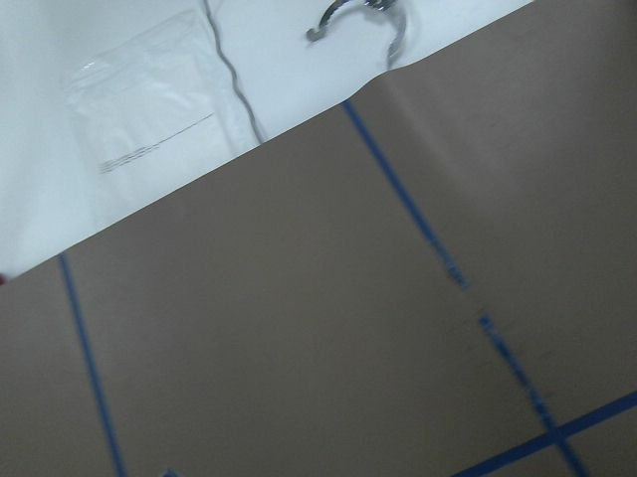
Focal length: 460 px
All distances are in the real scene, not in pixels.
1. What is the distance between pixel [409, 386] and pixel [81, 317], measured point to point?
Somewhere around 0.369 m.
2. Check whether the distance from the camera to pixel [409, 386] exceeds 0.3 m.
yes
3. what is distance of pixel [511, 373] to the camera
That's 0.391 m.
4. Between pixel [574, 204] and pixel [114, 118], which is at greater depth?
Probably pixel [114, 118].
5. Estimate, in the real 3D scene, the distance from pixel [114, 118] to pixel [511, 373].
They're about 0.618 m apart.
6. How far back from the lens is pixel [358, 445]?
About 0.412 m.
